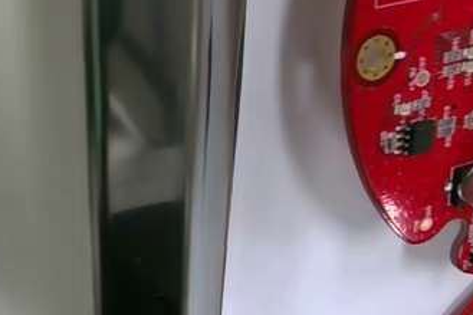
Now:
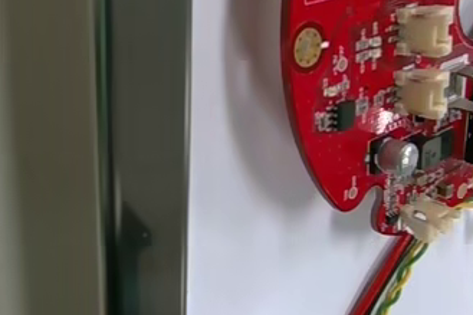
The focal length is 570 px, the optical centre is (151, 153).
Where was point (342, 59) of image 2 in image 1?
moved
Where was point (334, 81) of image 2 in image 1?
moved
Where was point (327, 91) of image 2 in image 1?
moved
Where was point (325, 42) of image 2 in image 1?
moved
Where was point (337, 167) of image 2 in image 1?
moved
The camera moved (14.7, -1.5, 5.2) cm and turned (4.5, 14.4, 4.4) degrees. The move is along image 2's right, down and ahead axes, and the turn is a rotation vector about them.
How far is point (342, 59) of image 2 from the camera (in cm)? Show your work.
Match in image 1: it moved, so can't triangulate
Depth by eye ≈ 11.6 cm
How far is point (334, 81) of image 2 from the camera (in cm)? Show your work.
Match in image 1: it moved, so can't triangulate
Depth by eye ≈ 11.6 cm
